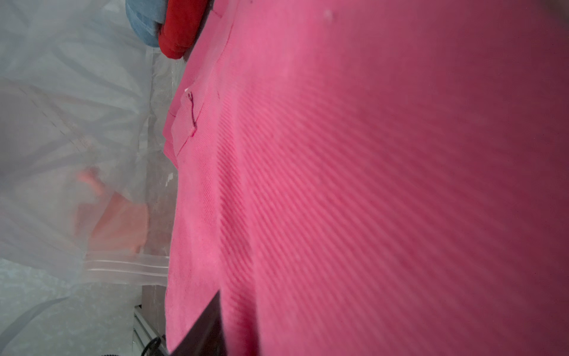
> Is point (53, 53) more in the foreground than point (204, 324)? Answer yes or no.
no
> Is point (242, 217) more in the foreground than point (201, 27)? Answer yes or no.
yes
> Is point (130, 235) more in the foreground than point (351, 314)? Answer yes or no.
no
> Measure the straight-line distance from point (53, 53) to point (54, 157). Give it in cm.
about 26.0 cm
> Looking at this photo, what's the depth of point (54, 157) (cm)?
about 47.3 cm
